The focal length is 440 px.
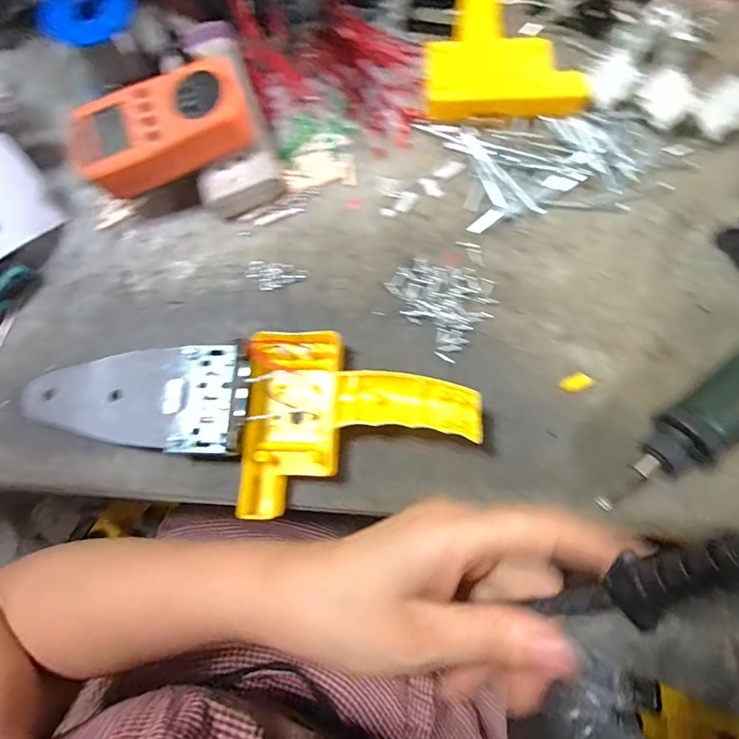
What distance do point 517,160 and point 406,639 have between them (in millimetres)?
365

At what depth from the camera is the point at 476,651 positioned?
155mm

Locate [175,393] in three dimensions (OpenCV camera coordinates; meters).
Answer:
(-0.135, 0.017, 0.308)

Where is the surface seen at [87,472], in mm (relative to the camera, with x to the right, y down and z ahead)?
(-197, 72, 309)

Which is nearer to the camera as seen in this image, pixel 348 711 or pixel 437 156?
pixel 348 711

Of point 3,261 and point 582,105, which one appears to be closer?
point 3,261

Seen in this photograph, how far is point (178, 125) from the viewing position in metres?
0.33

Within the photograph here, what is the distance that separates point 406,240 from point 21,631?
34.7cm

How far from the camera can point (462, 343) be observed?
33.5 centimetres

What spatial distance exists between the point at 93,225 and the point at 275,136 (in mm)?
167

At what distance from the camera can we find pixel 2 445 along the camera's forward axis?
12.36 inches

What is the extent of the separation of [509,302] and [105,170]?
314 mm

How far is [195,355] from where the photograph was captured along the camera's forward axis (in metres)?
0.31

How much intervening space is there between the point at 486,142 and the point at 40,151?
0.39m

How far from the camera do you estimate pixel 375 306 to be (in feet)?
1.15

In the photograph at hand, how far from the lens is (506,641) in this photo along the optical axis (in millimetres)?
154

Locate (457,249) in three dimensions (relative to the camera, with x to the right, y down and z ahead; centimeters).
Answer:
(7.1, -9.7, 35.9)

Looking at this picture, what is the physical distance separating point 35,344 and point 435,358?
0.30 meters

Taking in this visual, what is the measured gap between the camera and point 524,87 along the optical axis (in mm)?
359

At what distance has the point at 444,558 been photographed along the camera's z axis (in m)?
0.16
